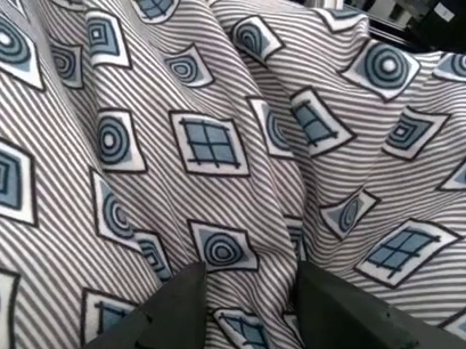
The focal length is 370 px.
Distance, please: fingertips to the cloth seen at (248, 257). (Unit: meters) 0.009 meters
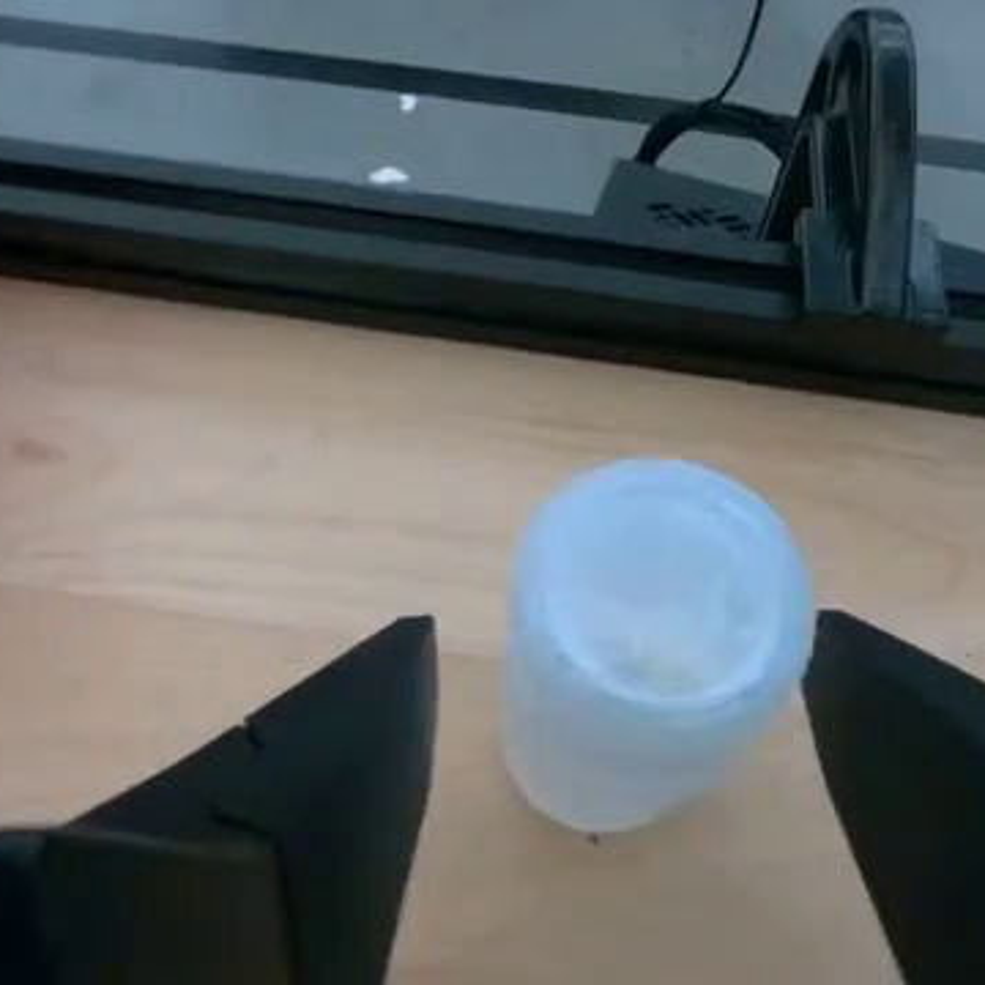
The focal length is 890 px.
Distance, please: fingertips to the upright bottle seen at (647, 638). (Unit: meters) 0.019 meters
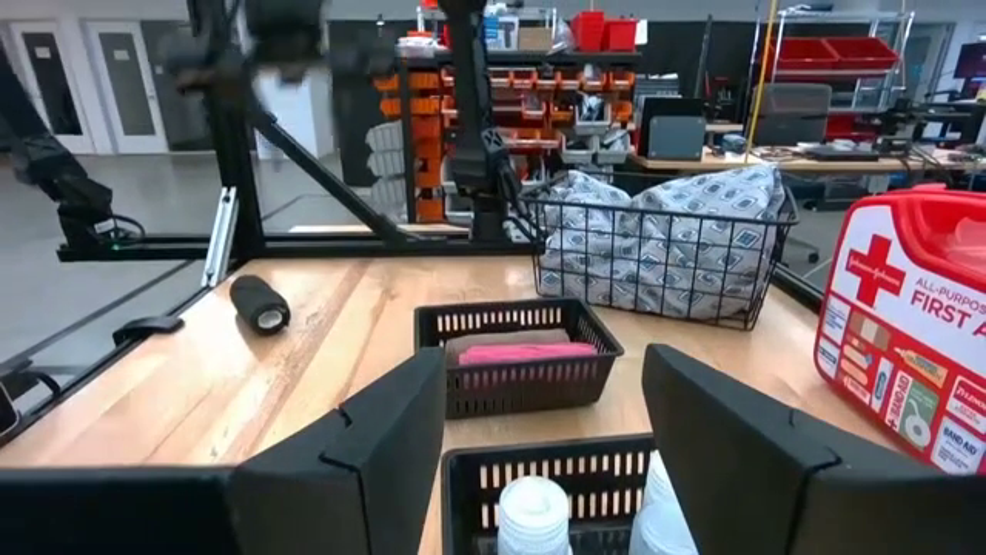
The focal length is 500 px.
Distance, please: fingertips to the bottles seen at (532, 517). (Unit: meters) 0.139 meters
